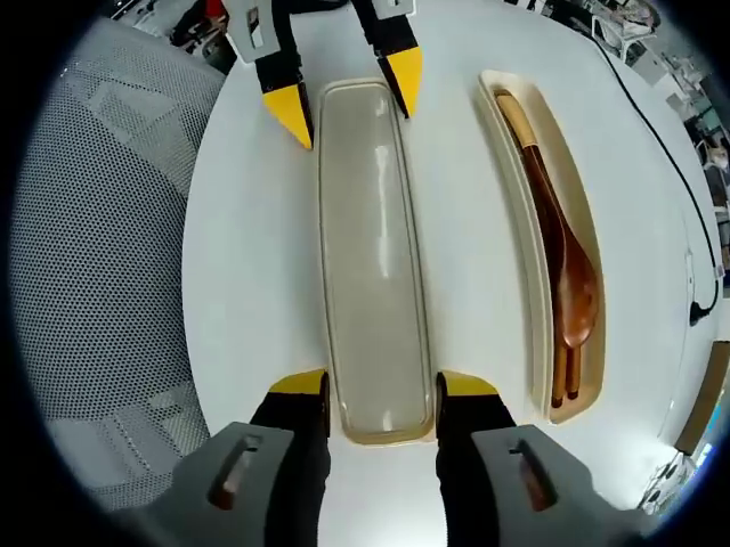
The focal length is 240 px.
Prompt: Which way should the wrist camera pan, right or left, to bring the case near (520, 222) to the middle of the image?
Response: Right.

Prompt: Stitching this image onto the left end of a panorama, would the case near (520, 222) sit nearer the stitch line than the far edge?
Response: Yes.

